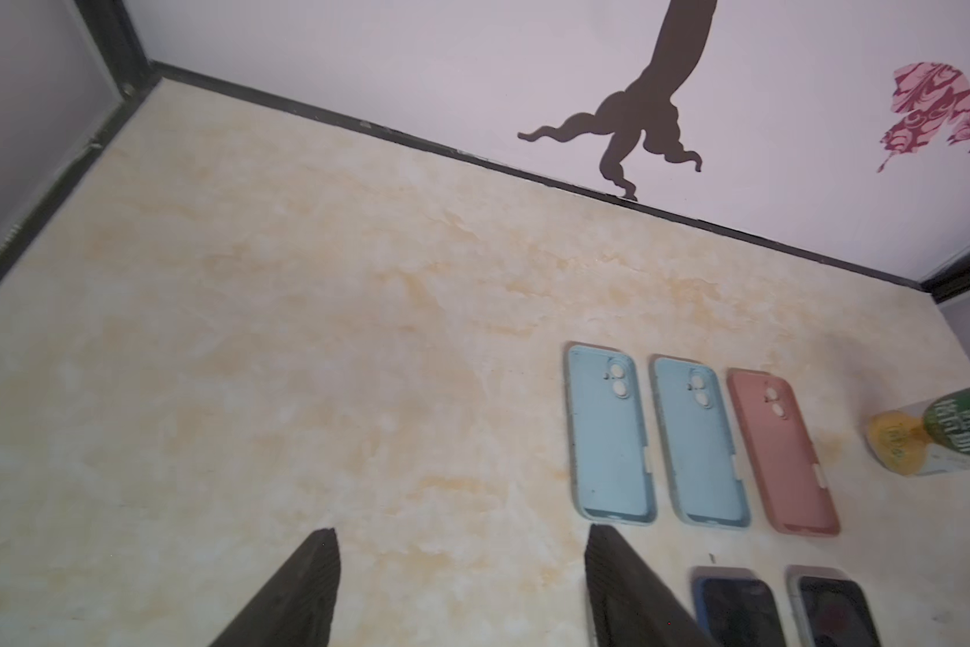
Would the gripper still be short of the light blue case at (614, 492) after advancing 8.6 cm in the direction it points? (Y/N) Y.
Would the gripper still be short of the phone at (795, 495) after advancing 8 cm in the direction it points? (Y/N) Y.
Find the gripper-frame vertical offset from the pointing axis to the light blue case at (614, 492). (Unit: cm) down: 18.1
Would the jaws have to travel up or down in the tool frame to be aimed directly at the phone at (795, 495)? down
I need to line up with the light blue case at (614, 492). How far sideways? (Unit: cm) right: 13.5
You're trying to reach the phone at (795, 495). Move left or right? right
